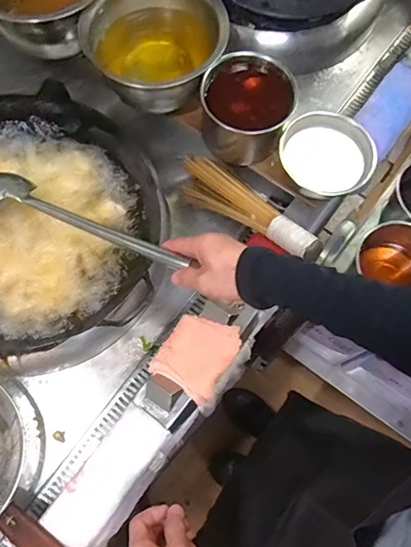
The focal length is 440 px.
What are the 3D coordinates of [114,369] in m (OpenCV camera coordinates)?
(-0.173, 0.184, 0.822)

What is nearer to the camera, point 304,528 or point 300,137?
point 304,528

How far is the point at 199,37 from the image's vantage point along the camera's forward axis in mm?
864

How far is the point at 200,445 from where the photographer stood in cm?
138.4

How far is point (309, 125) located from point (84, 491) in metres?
0.73

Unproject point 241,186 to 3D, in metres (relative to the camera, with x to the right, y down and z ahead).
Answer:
(0.065, -0.159, 0.832)

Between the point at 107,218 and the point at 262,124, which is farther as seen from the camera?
the point at 262,124

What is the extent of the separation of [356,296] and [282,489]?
0.27 metres

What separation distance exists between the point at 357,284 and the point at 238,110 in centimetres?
46.3

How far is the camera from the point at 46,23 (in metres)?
0.88

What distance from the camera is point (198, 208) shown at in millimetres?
901

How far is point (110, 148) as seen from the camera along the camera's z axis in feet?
2.68

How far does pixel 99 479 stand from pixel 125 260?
0.35 meters

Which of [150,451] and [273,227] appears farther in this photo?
[273,227]

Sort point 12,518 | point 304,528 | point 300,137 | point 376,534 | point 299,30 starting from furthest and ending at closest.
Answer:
1. point 299,30
2. point 300,137
3. point 12,518
4. point 304,528
5. point 376,534

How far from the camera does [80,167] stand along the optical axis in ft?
2.55

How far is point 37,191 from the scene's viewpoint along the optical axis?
762 mm

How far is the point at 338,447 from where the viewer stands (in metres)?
0.62

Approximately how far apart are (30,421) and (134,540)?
0.37 meters

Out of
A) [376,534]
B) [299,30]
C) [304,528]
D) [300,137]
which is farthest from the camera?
[299,30]

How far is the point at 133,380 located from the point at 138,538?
33.7cm

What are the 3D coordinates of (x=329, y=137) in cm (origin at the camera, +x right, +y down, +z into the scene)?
(22.3, -24.6, 82.9)

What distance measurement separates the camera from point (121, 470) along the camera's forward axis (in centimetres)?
68.0
